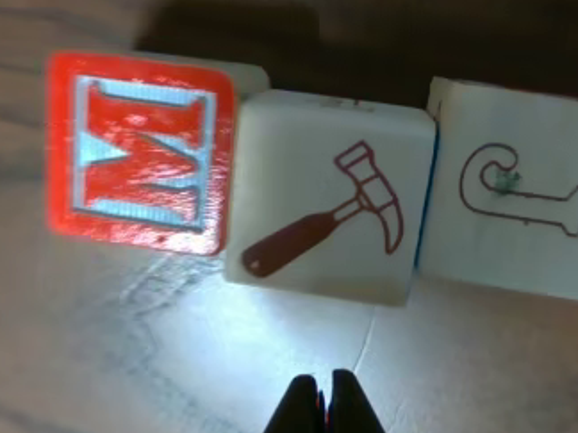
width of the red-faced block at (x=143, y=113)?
1.2 in

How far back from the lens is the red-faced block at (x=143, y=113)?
3.5 in

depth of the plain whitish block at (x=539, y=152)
3.3 in

